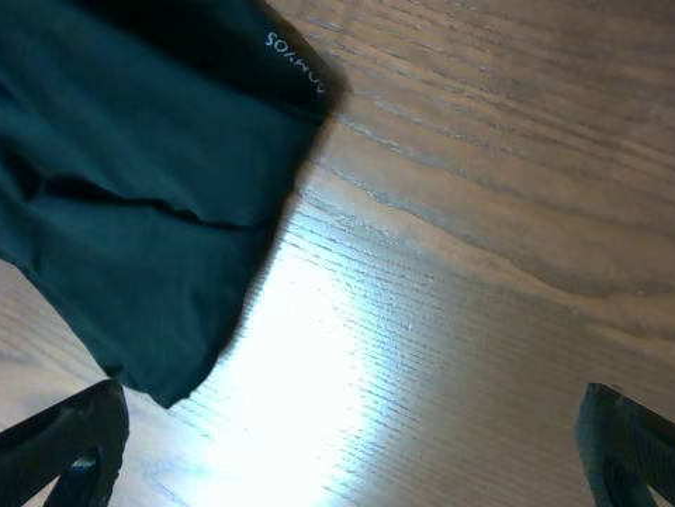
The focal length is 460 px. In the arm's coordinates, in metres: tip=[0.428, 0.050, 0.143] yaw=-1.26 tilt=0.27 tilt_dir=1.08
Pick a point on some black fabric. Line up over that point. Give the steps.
Black fabric: pixel (116, 119)
Going straight down, the gripper lands at: (407, 252)
Gap right in the image ~ -0.157 m
Gap up in the image ~ 0.068 m
Image right, in the arm's axes = (cos(yaw), sin(yaw)) = (cos(-1.26), sin(-1.26)) = (0.306, -0.952)
Image up, in the arm's axes = (-sin(yaw), cos(yaw)) = (0.952, 0.306)
Move = gap right * image right + gap up * image up = -0.157 * (0.306, -0.952) + 0.068 * (0.952, 0.306) = (0.017, 0.170) m
Target = tip + move = (0.428, 0.050) + (0.017, 0.170) = (0.445, 0.220) m
Length of the move = sqrt(0.017**2 + 0.170**2) = 0.171 m
Lined up before the move (within 0.02 m)? 0.171 >= 0.02, so no
